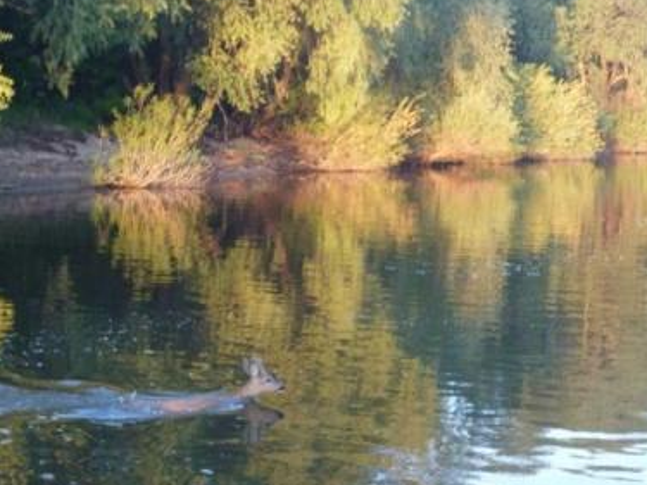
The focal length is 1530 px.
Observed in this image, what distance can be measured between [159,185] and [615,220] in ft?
37.6

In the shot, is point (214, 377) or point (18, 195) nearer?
point (214, 377)

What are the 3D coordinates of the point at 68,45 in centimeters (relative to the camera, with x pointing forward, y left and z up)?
(3241, 538, 415)

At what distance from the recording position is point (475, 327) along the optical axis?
18.1 m

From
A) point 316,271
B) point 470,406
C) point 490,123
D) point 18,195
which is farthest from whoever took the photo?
point 490,123

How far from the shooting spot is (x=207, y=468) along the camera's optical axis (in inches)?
438

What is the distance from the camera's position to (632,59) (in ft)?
200

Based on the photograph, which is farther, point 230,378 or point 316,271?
point 316,271

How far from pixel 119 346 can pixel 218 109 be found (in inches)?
1163

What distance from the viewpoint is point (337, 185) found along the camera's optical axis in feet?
137

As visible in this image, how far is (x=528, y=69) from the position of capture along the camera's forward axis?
55183 millimetres

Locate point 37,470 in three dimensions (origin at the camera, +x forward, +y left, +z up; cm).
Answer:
(1088, 203, -162)

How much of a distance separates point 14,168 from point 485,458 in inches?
990

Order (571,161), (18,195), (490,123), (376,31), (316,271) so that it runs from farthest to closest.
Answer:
(571,161), (490,123), (376,31), (18,195), (316,271)

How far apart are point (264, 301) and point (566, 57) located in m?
41.9

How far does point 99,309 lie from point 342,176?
27.4 metres

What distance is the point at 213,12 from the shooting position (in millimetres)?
38225

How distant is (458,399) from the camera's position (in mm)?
14002

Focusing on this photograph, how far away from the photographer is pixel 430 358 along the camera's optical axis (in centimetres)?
1598

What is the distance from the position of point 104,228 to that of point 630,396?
1538cm

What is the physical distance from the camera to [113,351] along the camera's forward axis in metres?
15.6

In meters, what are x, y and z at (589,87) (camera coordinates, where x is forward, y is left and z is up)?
(62.59, -10.89, 6.36)
